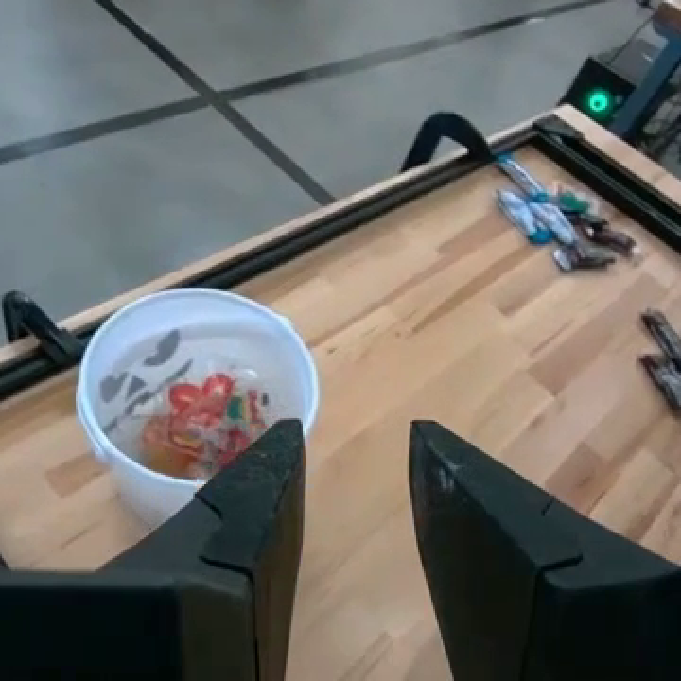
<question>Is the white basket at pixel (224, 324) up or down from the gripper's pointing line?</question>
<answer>down</answer>
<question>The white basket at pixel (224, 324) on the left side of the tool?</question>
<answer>yep</answer>
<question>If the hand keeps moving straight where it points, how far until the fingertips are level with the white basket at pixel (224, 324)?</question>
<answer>325 mm</answer>
